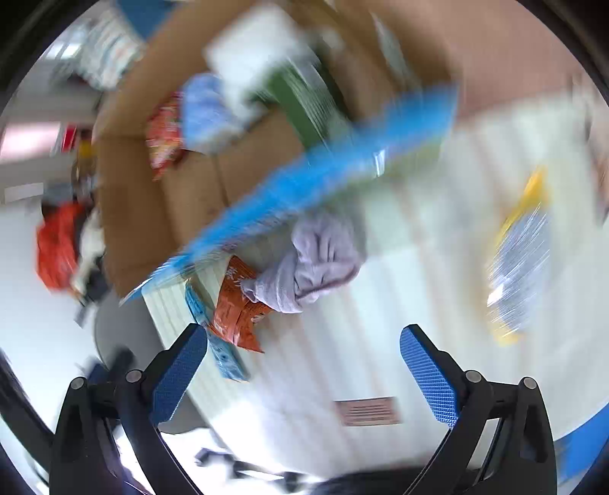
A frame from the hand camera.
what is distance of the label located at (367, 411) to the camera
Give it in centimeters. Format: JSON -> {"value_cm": 22.9}
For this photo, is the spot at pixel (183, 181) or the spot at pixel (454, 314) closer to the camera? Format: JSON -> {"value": "spot at pixel (454, 314)"}
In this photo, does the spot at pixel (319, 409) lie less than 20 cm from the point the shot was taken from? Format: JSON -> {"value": false}
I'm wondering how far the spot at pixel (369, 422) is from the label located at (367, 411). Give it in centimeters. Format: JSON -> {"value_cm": 2.2}
